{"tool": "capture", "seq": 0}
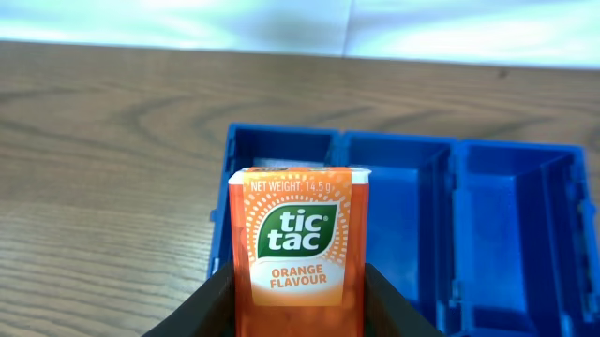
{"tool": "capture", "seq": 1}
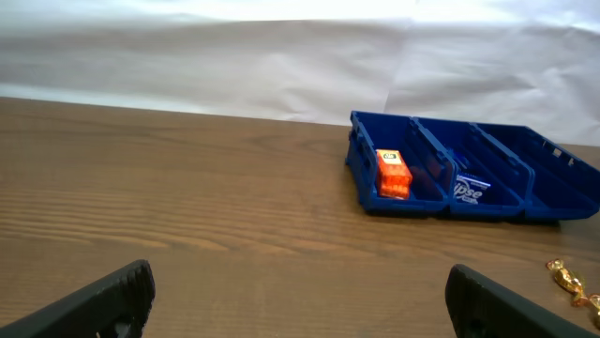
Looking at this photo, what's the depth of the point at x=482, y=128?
19in

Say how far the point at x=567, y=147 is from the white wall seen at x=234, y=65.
29in

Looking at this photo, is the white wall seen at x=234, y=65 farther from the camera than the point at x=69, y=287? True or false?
True

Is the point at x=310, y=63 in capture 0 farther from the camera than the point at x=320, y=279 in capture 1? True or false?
True

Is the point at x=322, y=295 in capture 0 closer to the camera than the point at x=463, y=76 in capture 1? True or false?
True

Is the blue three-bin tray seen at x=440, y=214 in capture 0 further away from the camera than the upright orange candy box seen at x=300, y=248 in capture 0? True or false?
True

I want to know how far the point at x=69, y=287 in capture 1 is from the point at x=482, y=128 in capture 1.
23in

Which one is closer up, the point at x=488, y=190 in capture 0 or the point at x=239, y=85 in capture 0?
The point at x=488, y=190 in capture 0

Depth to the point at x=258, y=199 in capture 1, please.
16in

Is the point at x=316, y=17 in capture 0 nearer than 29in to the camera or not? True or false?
True

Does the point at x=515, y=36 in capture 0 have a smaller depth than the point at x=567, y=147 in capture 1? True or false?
True

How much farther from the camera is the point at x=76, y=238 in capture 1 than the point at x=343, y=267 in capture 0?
10in

